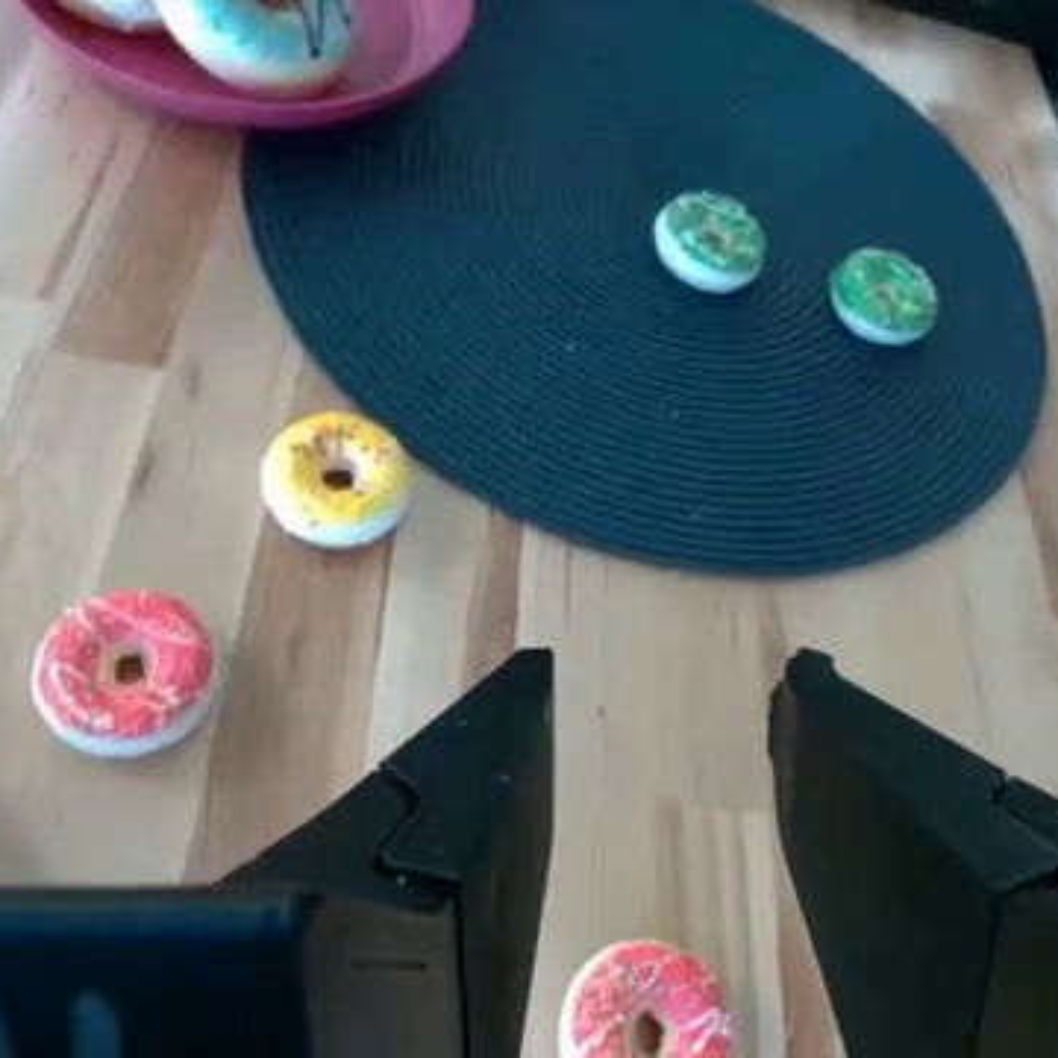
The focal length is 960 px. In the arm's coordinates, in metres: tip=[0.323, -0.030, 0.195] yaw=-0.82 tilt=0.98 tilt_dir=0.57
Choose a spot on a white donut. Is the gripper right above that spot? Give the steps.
White donut: pixel (295, 57)
Spot straight below the gripper: (457, 993)
Gap right in the image ≈ -0.101 m
Gap up in the image ≈ 0.330 m
Image right, in the arm's axes = (cos(yaw), sin(yaw)) = (cos(-0.82), sin(-0.82)) = (0.682, -0.731)
Image up, in the arm's axes = (-sin(yaw), cos(yaw)) = (0.731, 0.682)
Move = gap right · image right + gap up · image up = -0.101 · (0.682, -0.731) + 0.330 · (0.731, 0.682) = (0.172, 0.299) m
New position = tip + move = (0.323, -0.030) + (0.172, 0.299) = (0.495, 0.269) m
Length of the move = √(0.172² + 0.299²) = 0.345 m
Lined up (within 0.02 m)? 0.345 ≥ 0.02, so no
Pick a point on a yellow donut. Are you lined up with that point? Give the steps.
Yellow donut: pixel (333, 471)
Spot straight below the gripper: (457, 993)
Gap right in the image ≈ -0.057 m
Gap up in the image ≈ 0.157 m
Image right, in the arm's axes = (cos(yaw), sin(yaw)) = (cos(-0.82), sin(-0.82)) = (0.682, -0.731)
Image up, in the arm's axes = (-sin(yaw), cos(yaw)) = (0.731, 0.682)
Move = gap right · image right + gap up · image up = -0.057 · (0.682, -0.731) + 0.157 · (0.731, 0.682) = (0.076, 0.149) m
New position = tip + move = (0.323, -0.030) + (0.076, 0.149) = (0.399, 0.119) m
Length of the move = √(0.076² + 0.149²) = 0.167 m
Lined up (within 0.02 m)? 0.167 ≥ 0.02, so no
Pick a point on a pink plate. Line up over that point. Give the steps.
Pink plate: pixel (392, 74)
Spot straight below the gripper: (457, 993)
Gap right in the image ≈ -0.065 m
Gap up in the image ≈ 0.377 m
Image right, in the arm's axes = (cos(yaw), sin(yaw)) = (cos(-0.82), sin(-0.82)) = (0.682, -0.731)
Image up, in the arm's axes = (-sin(yaw), cos(yaw)) = (0.731, 0.682)
Move = gap right · image right + gap up · image up = -0.065 · (0.682, -0.731) + 0.377 · (0.731, 0.682) = (0.231, 0.305) m
New position = tip + move = (0.323, -0.030) + (0.231, 0.305) = (0.554, 0.275) m
Length of the move = √(0.231² + 0.305²) = 0.383 m
Lined up before moving (within 0.02 m)? 0.383 ≥ 0.02, so no
